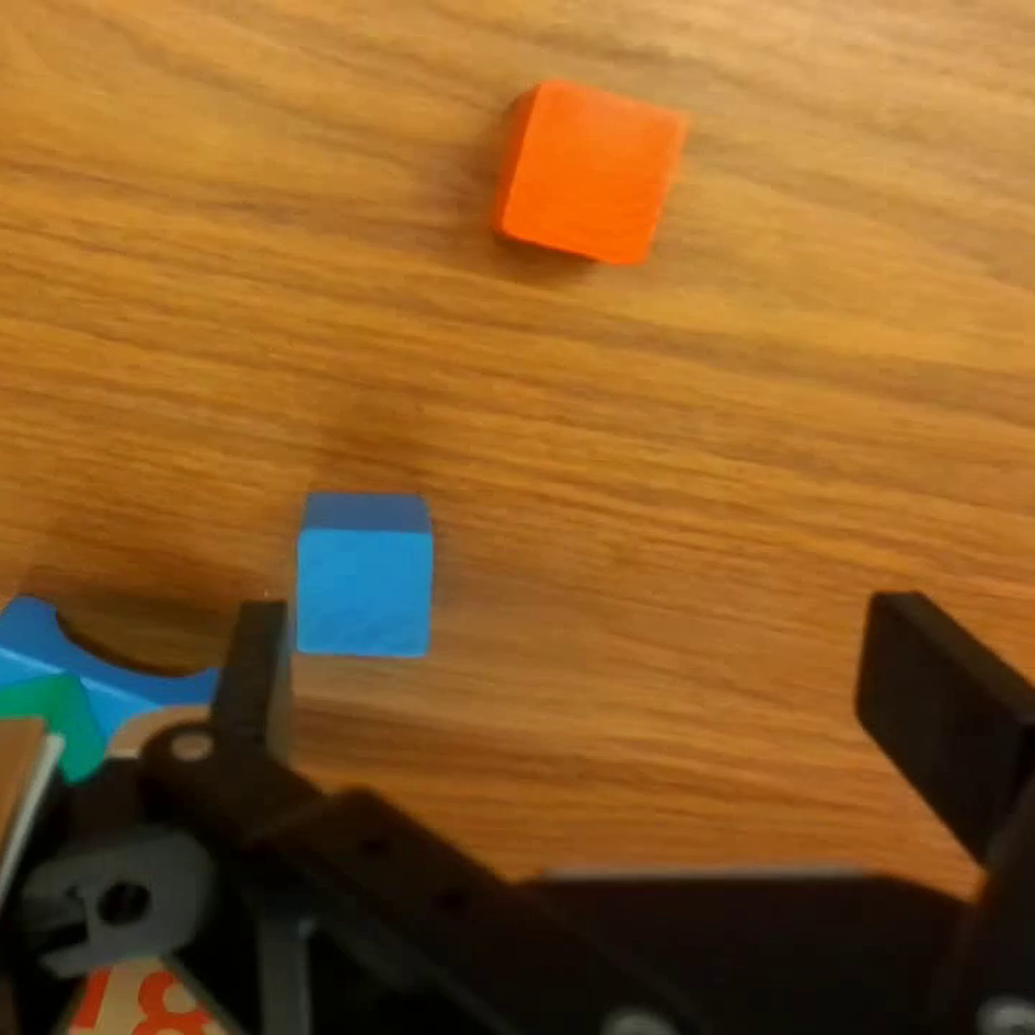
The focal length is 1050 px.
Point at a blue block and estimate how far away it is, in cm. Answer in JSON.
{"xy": [367, 534], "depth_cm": 20.8}
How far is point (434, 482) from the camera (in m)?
0.25
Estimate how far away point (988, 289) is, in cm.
23.8
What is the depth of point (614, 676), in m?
0.27
